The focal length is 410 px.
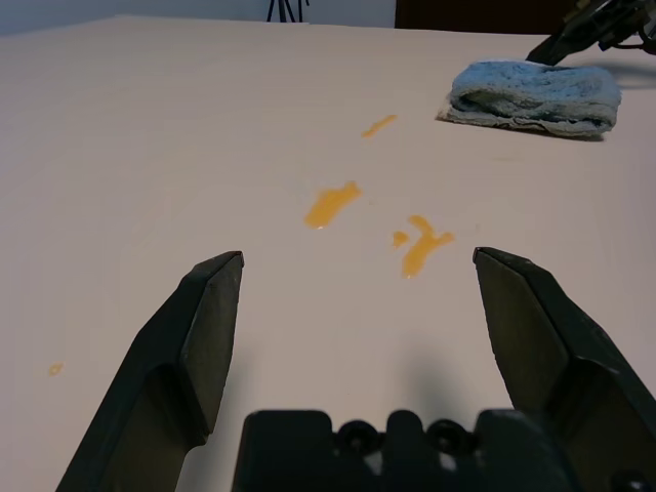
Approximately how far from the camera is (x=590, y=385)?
0.077m

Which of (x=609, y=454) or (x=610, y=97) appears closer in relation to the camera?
(x=609, y=454)

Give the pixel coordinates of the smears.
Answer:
(334,204)

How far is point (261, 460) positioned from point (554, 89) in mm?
405

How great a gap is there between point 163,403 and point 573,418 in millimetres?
81

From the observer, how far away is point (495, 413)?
2.57 inches

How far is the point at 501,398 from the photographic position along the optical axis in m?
0.151

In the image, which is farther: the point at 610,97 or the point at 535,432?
the point at 610,97

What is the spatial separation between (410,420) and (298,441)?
0.059ft

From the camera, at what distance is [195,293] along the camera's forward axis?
91 millimetres

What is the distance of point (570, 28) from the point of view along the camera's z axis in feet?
1.441

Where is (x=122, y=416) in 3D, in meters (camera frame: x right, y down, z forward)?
(-0.033, 0.027, 0.065)

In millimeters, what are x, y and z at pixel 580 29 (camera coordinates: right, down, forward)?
(273, -237, 435)

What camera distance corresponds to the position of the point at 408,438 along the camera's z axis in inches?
2.44

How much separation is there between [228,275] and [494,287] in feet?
0.240

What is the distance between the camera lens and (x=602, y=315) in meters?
0.185

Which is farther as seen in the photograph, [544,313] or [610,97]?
[610,97]

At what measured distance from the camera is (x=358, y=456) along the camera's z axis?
0.198 feet
